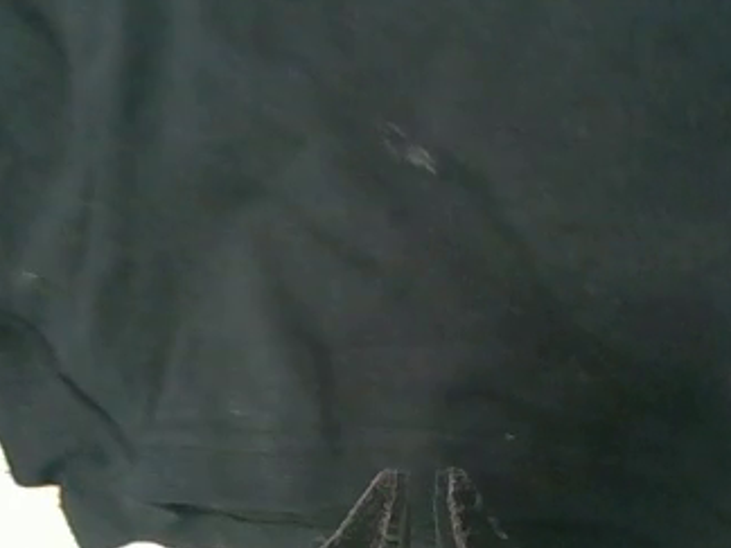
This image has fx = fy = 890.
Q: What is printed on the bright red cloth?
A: The cloth isn't red but a dark, greenish grey, and no print is visible on it, just a few pale marks.
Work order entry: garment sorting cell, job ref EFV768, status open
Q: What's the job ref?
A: EFV768
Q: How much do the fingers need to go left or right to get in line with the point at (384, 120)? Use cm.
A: Left: 0.6 cm.
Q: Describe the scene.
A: A dark, wrinkled piece of fabric fills almost the whole view, with a few small pale marks on it. Two dark gripper fingers reach in from the bottom, and a bright white surface shows at the lower left corner.
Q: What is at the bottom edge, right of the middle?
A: It's a pair of dark, tapered gripper fingers.
